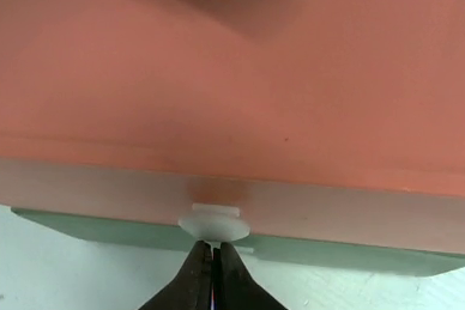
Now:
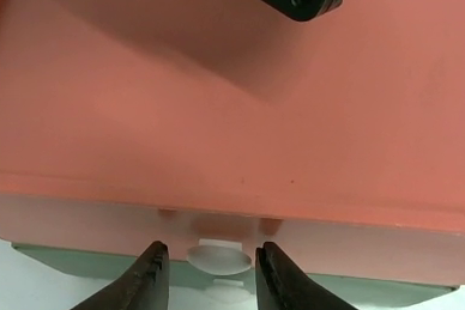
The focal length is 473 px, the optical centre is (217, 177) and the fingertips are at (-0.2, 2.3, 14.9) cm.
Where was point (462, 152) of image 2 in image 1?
out of view
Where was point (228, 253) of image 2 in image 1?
[224, 218]
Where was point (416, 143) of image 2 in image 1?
[431, 93]
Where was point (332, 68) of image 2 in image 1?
[333, 5]
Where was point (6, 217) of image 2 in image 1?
out of view
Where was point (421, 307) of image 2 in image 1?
[447, 276]
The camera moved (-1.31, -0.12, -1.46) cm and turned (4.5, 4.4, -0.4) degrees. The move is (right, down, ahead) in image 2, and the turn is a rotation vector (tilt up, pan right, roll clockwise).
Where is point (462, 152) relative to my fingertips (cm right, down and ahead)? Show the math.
Same point in image 1: out of view, so can't triangulate
Estimated depth ≈ 13.0 cm
Right of the camera = (x - centre x) × depth / focal length = (462 - 217) × 13.0 / 473 = 6.7 cm
Down from the camera = (y - centre y) × depth / focal length = (152 - 177) × 13.0 / 473 = -0.7 cm
Offset = (right, down, depth) - fingertips = (6.7, -0.7, 13.0) - (-0.2, 2.3, 14.9) = (6.9, -3.0, -1.9) cm
If I closed now, would that point be between the fingertips? no
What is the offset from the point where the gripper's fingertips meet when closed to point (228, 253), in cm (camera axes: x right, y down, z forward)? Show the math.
Same point in image 1: (224, 218)
Lens distortion: small
With the camera's turn undone = (224, 218) rotated by (-4.5, -4.4, 0.4) degrees = (187, 256)
Disparity in x = 187 - 228 = -41 px
Pixels from centre = 187 - 217 = -30 px
Depth = (focal length × move right - pixels from centre × move ahead) / disparity = (473 × (-1.31) - (-30) × (-1.46)) / (-41) = (-619.63 - 43.8) / (-41) = -663.43 / (-41) = 16.2 cm
Right of the camera = (x - centre x) × depth / focal length = (228 - 217) × 16.2 / 473 = 0.4 cm
Down from the camera = (y - centre y) × depth / focal length = (253 - 177) × 16.2 / 473 = 2.6 cm
Offset = (right, down, depth) - fingertips = (0.4, 2.6, 16.2) - (-0.2, 2.3, 14.9) = (0.6, 0.3, 1.3) cm
If I closed now, would that point be between the fingertips? maybe
